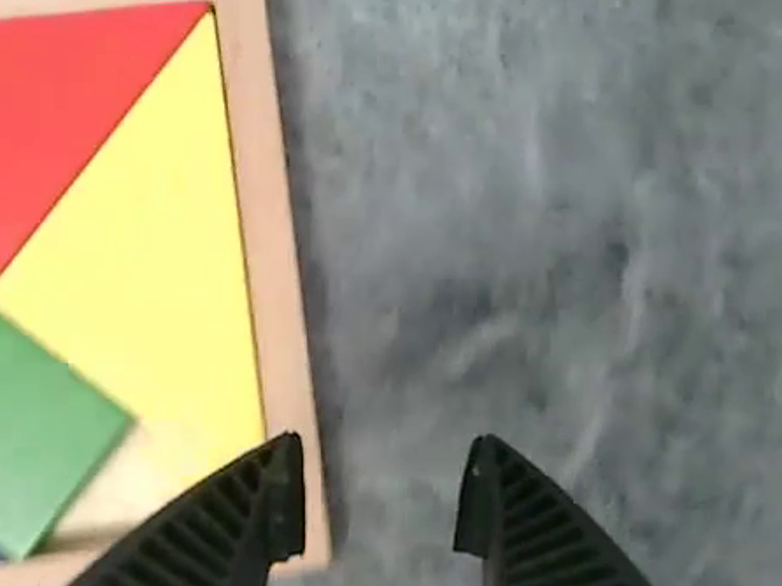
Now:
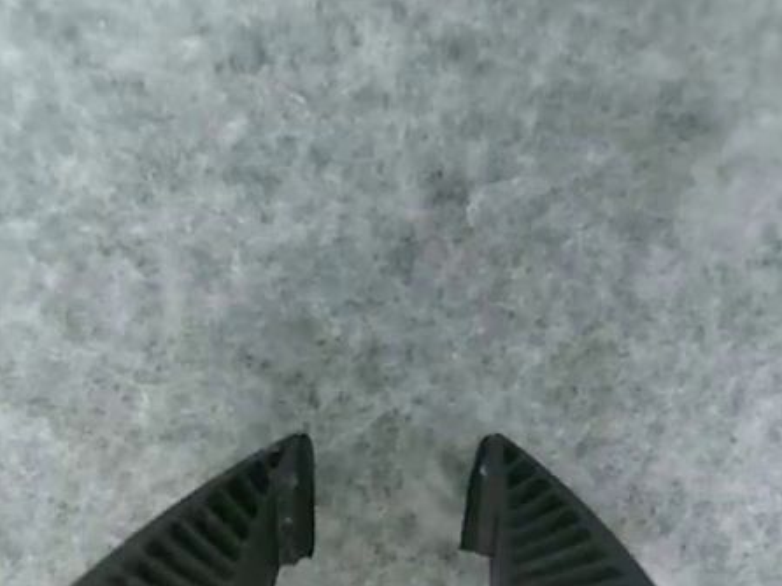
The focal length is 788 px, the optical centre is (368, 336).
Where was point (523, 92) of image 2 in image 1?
[683, 570]
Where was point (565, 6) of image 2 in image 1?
[725, 525]
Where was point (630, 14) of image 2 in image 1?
[764, 542]
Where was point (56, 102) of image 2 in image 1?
[382, 489]
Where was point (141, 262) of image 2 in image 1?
out of view
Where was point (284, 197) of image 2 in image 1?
out of view
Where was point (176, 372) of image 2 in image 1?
out of view
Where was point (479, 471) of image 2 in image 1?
on the gripper
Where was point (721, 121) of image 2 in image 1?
out of view
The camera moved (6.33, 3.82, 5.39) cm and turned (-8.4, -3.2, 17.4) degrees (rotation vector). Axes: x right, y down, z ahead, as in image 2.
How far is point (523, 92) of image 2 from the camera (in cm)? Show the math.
Same point in image 1: (683, 570)
Lens distortion: small
Without the rotation = (683, 570) rotated by (8.4, 3.2, -17.4) degrees = (766, 344)
Parallax in y = 344 - 92 = 252 px
Pixels from centre = 344 - 336 = 8 px
Depth = (focal length × move down - pixels from centre × move ahead) / parallax = (788 × 3.82 - 8 × 5.39) / 252 = (3010.16 - 43.12) / 252 = 2967.04 / 252 = 11.8 cm
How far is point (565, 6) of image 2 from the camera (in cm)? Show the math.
Same point in image 1: (725, 525)
Lens distortion: small
Without the rotation = (725, 525) rotated by (8.4, 3.2, -17.4) degrees = (797, 289)
Parallax in y = 289 - 6 = 283 px
Pixels from centre = 289 - 336 = -47 px
Depth = (focal length × move down - pixels from centre × move ahead) / parallax = (788 × 3.82 - (-47) × 5.39) / 283 = (3010.16 - (-253.33)) / 283 = 3263.49 / 283 = 11.5 cm
